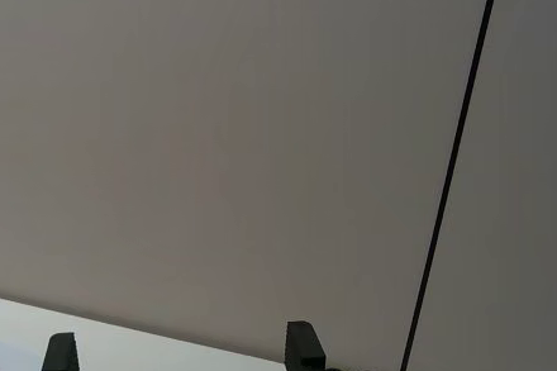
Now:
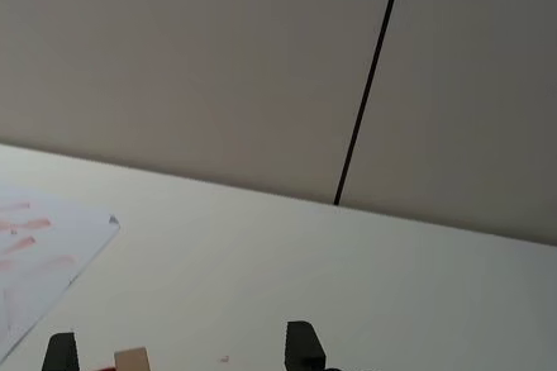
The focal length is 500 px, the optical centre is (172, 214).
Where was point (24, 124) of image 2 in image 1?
[63, 288]
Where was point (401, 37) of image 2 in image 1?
[461, 215]
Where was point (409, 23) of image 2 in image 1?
[468, 202]
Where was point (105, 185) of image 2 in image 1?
[144, 360]
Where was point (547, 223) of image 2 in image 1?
out of view
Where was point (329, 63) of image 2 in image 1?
[383, 240]
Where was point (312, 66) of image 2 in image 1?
[364, 242]
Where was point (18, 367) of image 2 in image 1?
out of view
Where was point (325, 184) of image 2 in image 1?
[385, 363]
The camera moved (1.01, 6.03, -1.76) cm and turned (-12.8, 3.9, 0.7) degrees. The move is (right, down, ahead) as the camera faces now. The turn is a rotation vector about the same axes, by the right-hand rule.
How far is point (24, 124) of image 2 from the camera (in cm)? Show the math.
Same point in image 1: (63, 288)
Lens distortion: small
With the camera's turn undone = (63, 288) rotated by (12.8, -3.9, -0.7) degrees = (28, 178)
Shift in y = 178 - 124 = 54 px
Pixels from centre = 178 - 214 = -36 px
Depth = (focal length * move down - pixels from centre * move ahead) / shift = (500 * 6.03 - (-36) * (-1.76)) / 54 = (3015 - 63.36) / 54 = 2951.64 / 54 = 54.7 cm
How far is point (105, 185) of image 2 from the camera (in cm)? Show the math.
Same point in image 1: (144, 360)
Lens distortion: small
With the camera's turn undone = (144, 360) rotated by (12.8, -3.9, -0.7) degrees = (112, 245)
Shift in y = 245 - 185 = 60 px
Pixels from centre = 245 - 214 = 31 px
Depth = (focal length * move down - pixels from centre * move ahead) / shift = (500 * 6.03 - 31 * (-1.76)) / 60 = (3015 - (-54.56)) / 60 = 3069.56 / 60 = 51.2 cm
